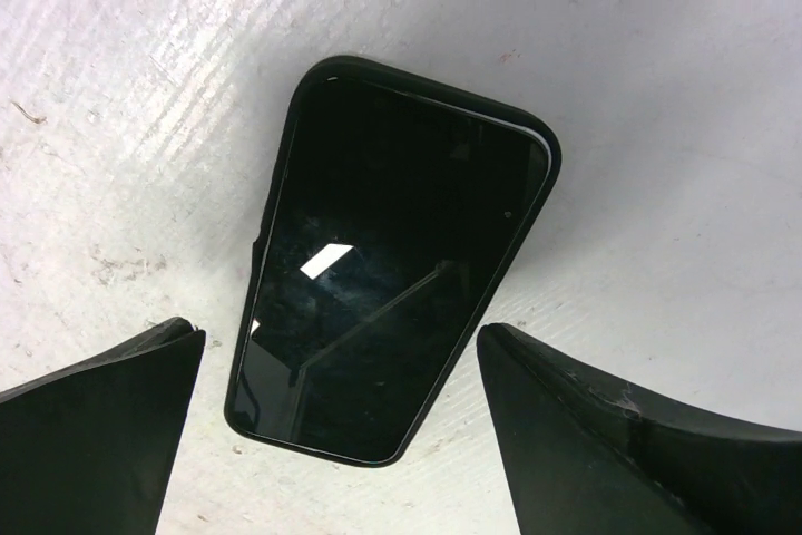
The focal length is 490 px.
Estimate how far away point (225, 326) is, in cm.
18.3
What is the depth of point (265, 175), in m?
0.150
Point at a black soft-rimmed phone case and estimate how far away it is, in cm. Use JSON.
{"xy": [349, 67], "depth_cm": 12.4}
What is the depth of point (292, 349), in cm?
17.4
